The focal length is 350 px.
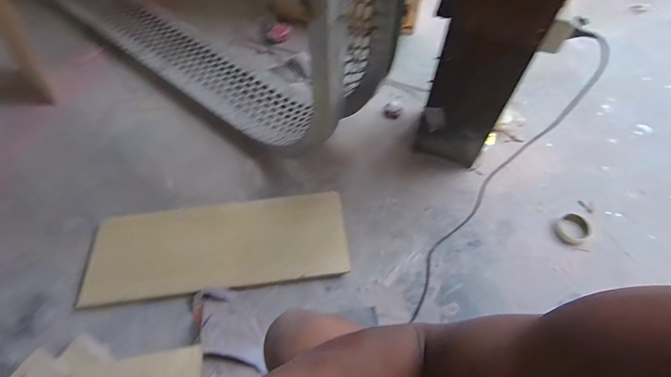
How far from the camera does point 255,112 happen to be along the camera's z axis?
113.9 centimetres

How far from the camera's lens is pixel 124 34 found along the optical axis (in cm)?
136.1

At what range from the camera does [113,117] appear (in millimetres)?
1092

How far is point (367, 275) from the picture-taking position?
2.955ft

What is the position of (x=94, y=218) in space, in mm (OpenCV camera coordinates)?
(-710, 88, 1024)

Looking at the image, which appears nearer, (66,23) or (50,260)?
(50,260)

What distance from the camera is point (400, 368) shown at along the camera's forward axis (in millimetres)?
317

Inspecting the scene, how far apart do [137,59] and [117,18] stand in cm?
27.5

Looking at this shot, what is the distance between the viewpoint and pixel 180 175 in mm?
1160

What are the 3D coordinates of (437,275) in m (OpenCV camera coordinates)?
(0.270, 0.231, 0.918)

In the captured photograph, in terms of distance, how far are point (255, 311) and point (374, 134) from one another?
2.259ft

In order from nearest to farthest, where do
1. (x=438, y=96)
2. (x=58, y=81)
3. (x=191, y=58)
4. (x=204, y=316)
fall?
1. (x=204, y=316)
2. (x=438, y=96)
3. (x=58, y=81)
4. (x=191, y=58)

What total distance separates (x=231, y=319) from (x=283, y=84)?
761mm

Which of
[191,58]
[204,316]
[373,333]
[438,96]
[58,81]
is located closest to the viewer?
[373,333]

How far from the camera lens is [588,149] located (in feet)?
4.18

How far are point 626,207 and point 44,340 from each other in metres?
1.58

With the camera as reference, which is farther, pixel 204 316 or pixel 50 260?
pixel 50 260

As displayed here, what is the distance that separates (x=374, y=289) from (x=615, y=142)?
1071 millimetres

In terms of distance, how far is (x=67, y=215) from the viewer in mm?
988

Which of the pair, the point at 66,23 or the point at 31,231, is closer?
the point at 31,231

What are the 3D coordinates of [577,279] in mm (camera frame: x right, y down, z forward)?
(631, 237, 906)

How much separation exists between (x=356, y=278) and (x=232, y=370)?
14.07 inches

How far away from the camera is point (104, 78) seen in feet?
3.70
